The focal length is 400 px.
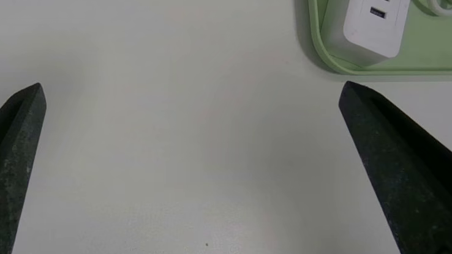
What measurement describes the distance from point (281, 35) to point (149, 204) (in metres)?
0.164

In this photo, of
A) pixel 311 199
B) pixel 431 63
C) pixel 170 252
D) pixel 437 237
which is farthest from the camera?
pixel 431 63

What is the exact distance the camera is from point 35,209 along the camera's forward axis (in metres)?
0.245

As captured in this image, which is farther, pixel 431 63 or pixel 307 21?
pixel 431 63

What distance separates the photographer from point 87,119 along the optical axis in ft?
0.853

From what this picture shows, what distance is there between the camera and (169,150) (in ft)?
0.915

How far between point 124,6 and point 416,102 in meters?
0.250

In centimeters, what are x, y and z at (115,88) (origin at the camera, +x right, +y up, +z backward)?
(-7.7, 2.7, -26.8)

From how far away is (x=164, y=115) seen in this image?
0.279 metres

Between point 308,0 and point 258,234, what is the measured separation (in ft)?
0.612

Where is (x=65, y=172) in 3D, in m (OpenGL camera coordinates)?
(-0.107, -0.031, -0.253)

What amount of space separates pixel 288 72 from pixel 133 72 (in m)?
0.120

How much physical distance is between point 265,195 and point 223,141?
0.164ft

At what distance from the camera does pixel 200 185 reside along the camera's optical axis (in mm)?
285

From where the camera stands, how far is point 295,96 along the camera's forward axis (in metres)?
0.316

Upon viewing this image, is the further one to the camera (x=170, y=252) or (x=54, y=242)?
(x=170, y=252)

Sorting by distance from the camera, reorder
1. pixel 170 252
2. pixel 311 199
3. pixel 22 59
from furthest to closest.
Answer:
pixel 311 199
pixel 170 252
pixel 22 59

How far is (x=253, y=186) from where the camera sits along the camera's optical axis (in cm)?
29.9

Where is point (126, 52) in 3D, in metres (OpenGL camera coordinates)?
(-0.071, 0.053, -0.272)

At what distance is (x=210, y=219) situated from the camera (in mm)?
286

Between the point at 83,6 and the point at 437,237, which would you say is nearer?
the point at 437,237

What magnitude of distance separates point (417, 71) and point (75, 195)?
0.286 m

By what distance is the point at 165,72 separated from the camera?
0.923ft
